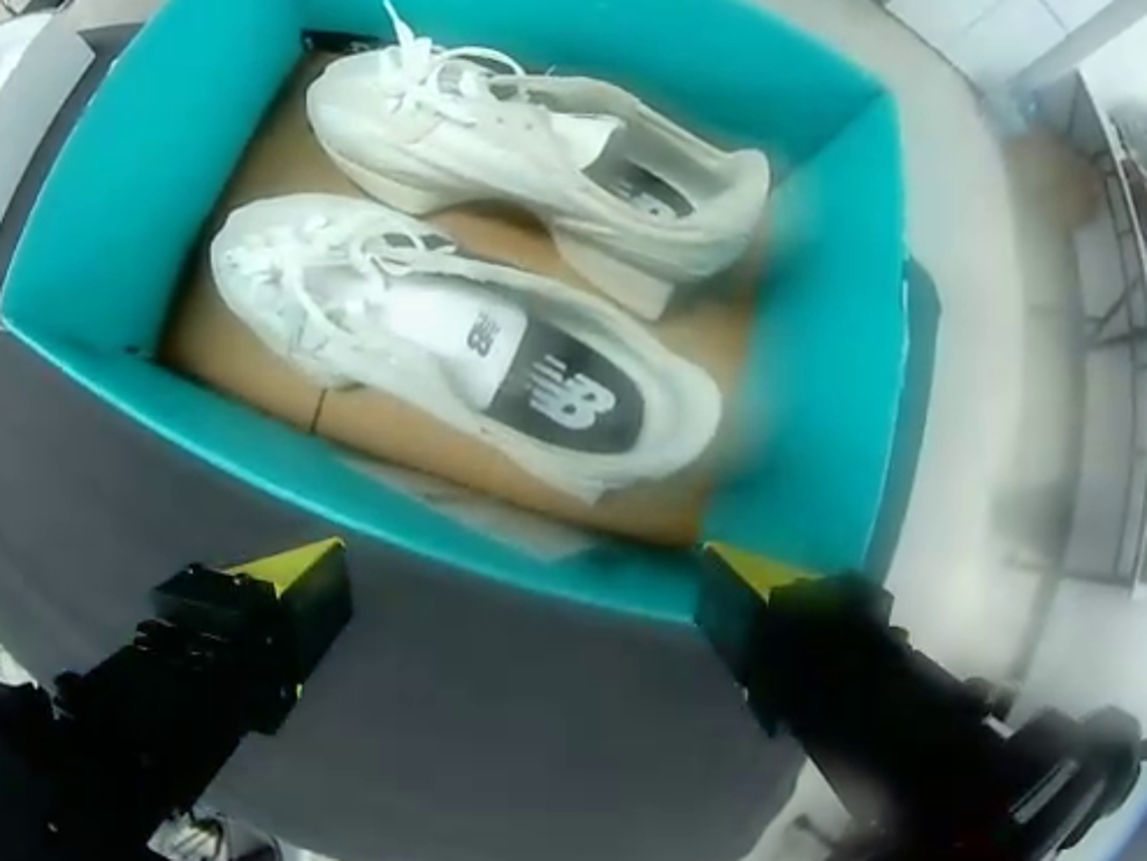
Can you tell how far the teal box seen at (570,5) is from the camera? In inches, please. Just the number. 8.8
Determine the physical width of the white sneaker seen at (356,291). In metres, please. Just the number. 0.068
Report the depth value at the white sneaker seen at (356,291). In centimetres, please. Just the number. 20.2
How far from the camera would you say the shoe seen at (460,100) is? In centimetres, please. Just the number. 21.5
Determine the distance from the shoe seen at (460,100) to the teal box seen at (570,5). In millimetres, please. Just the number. 95
